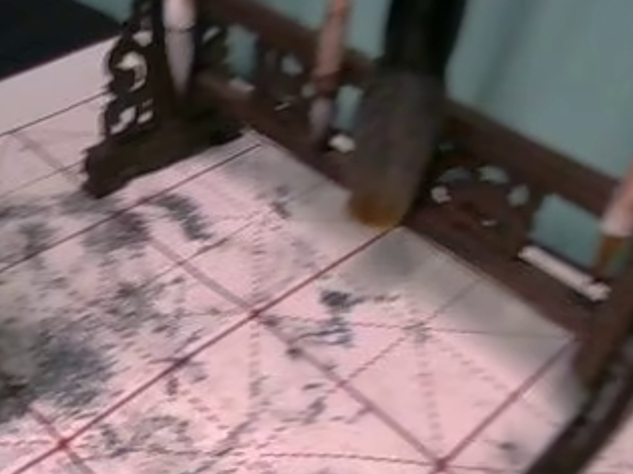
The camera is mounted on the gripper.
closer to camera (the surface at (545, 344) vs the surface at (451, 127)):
the surface at (451, 127)
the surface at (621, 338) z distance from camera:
263 mm
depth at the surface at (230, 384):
316 mm
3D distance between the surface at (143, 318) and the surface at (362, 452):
111 mm
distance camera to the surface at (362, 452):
297 mm
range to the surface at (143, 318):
339 mm
